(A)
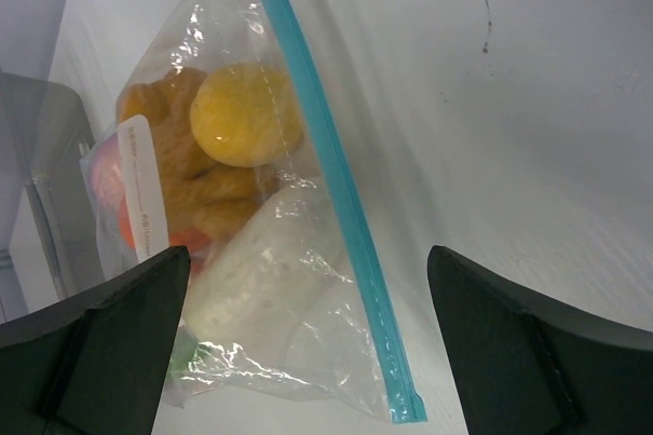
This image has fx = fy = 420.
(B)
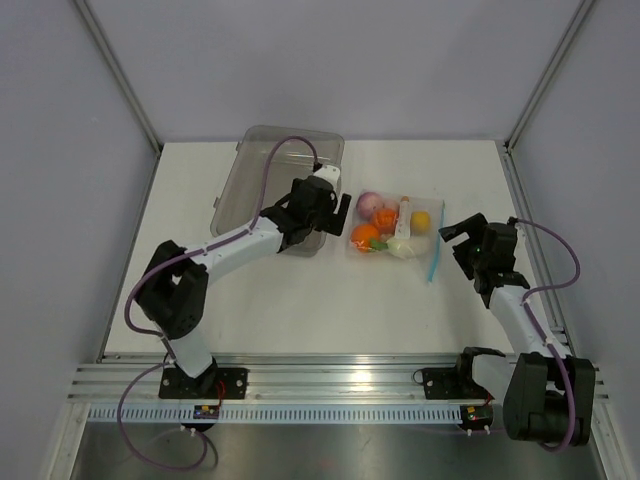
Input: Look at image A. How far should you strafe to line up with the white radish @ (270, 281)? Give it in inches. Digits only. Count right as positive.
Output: -0.8
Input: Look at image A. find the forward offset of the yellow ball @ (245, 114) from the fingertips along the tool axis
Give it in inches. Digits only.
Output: 3.9
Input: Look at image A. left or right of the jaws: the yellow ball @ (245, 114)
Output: left
